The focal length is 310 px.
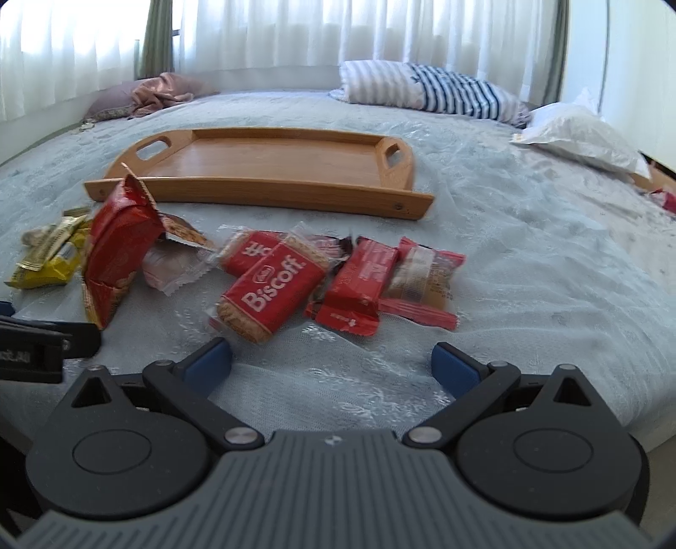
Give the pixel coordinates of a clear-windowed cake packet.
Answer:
(423, 279)

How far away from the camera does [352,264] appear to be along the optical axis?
17.8cm

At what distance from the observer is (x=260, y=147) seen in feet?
1.373

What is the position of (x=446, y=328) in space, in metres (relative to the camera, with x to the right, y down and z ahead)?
(0.061, 0.032, 0.162)

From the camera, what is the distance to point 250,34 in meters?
1.329

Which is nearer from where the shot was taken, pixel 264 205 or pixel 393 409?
pixel 393 409

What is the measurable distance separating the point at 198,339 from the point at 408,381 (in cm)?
10.5

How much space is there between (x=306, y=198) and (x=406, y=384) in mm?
186

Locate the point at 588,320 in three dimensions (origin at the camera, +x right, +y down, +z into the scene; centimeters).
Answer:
(17.6, 3.6, 16.5)

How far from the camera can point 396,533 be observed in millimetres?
32

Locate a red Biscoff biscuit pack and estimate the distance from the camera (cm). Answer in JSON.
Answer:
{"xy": [271, 289], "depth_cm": 15.9}

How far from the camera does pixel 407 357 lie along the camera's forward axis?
148 millimetres

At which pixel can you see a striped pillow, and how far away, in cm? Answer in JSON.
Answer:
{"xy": [435, 91], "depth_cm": 111.8}

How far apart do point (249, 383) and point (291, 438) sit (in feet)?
0.269

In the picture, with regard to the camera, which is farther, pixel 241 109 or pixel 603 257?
pixel 241 109

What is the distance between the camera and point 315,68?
1458 millimetres

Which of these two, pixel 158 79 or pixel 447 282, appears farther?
pixel 158 79

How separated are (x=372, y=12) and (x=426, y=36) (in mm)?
315

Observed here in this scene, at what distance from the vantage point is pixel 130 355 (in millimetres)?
133

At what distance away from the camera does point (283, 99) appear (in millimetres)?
1092
